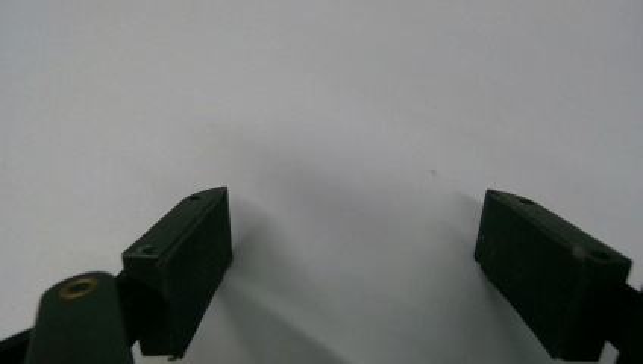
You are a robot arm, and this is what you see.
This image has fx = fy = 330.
> At what distance from the camera does the spot at (407, 211) appear, in m? A rough figure will do. Answer in a sentence.
The camera is 0.11 m from the spot at (407, 211).
> Compute the depth of the spot at (144, 156) in camera coordinates. Report lengths in m. A rough figure will do. Tell me briefly.
Roughly 0.12 m.
> Range to the spot at (329, 223), in m? A rough figure will do. Tell me briefly.
Approximately 0.11 m.
> Given 0.3 m, is the spot at (122, 135) nearer the camera than that? Reply YES or NO.
YES
> Determine the distance from the spot at (467, 129) to the spot at (275, 237). Report lengths in m. A rough figure will do. Tell me briefly.
About 0.08 m apart.
> Are the camera and the spot at (467, 129) more than 0.2 m apart? Reply YES or NO.
NO
> Which is closer to where the photo was taken from, the spot at (275, 237) or the spot at (358, 128)? Answer in a sentence.
That would be the spot at (275, 237).
